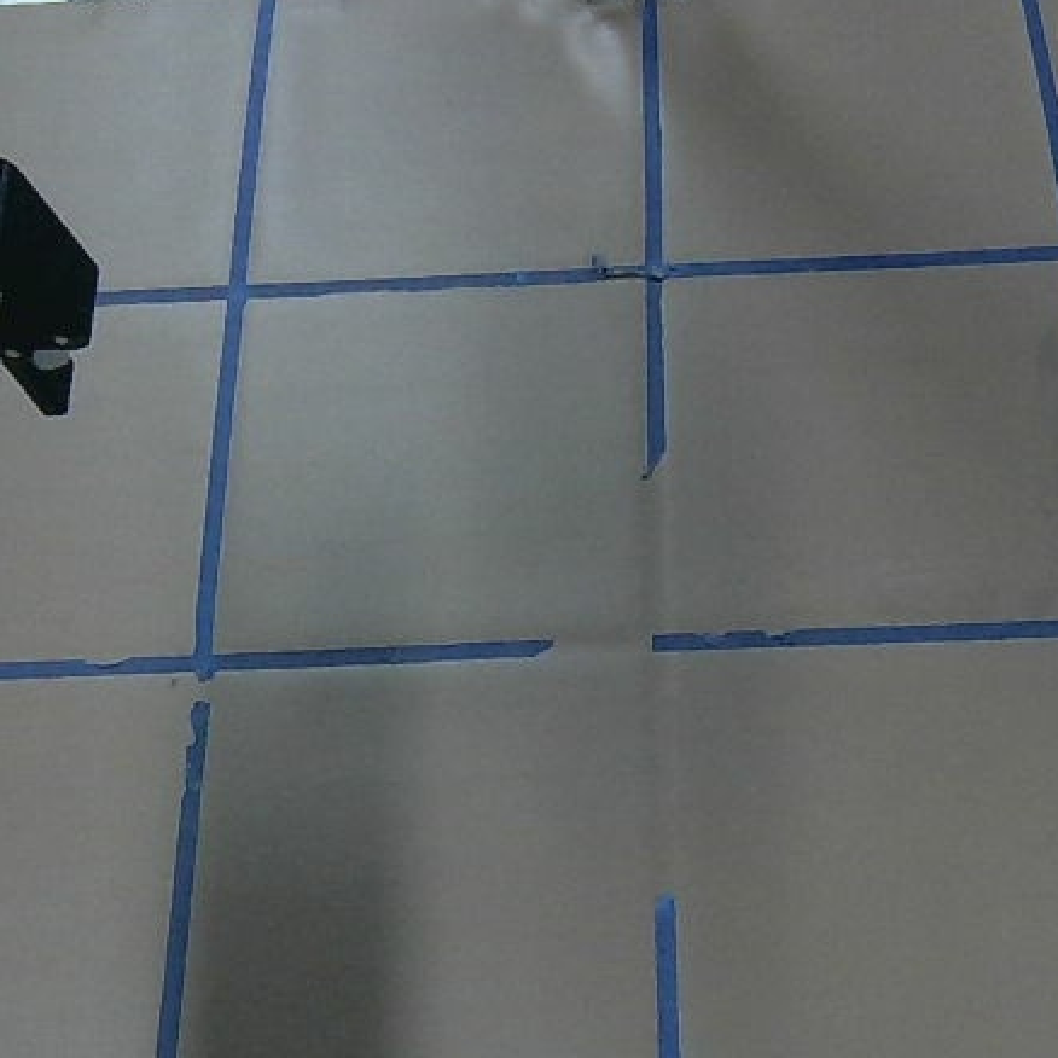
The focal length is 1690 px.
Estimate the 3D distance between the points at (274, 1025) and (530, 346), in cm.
40.4
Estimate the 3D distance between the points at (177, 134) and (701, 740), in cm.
51.7
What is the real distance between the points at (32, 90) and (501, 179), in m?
0.31
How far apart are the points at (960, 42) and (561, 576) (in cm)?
43.5
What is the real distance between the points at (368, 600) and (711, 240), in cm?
29.8
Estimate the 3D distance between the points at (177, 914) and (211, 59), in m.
0.56
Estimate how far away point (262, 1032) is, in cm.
80.9
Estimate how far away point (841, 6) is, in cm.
105.1
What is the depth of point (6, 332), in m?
0.50
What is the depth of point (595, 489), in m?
0.92
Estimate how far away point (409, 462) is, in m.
0.94
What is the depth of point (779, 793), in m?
0.84
